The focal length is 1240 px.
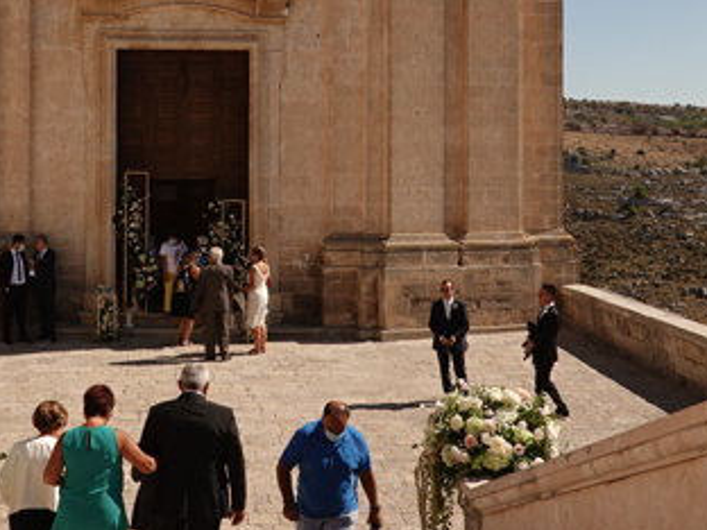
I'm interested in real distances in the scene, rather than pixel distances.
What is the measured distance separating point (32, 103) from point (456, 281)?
6562 mm

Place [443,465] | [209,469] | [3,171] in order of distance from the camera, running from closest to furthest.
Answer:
[209,469], [443,465], [3,171]

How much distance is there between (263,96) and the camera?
1767 centimetres

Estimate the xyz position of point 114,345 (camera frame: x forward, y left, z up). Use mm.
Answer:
(16786, 3242, -1087)

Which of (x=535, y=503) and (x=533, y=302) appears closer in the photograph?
(x=535, y=503)

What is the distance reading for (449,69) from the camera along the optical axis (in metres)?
18.2

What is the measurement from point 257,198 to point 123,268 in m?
2.16

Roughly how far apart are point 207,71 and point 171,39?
0.78 meters

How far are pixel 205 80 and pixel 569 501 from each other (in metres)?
12.1

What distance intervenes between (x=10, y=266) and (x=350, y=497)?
964 centimetres

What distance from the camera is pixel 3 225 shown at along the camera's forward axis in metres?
17.2

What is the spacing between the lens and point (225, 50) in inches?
700

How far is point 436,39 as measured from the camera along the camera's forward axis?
17924mm

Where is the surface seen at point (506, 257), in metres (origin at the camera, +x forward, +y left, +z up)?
(18.41, -2.18, 0.14)

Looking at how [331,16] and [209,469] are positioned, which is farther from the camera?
[331,16]

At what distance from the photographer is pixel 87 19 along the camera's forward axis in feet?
56.5

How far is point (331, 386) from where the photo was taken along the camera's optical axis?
1451 cm

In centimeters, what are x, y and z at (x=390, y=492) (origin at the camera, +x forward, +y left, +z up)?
(1075, -29, -188)

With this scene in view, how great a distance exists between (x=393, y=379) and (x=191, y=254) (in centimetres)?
403

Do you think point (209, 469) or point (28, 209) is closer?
point (209, 469)

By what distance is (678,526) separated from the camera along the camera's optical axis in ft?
18.4

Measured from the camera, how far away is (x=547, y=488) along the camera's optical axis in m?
7.22

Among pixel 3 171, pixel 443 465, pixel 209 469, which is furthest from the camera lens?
pixel 3 171
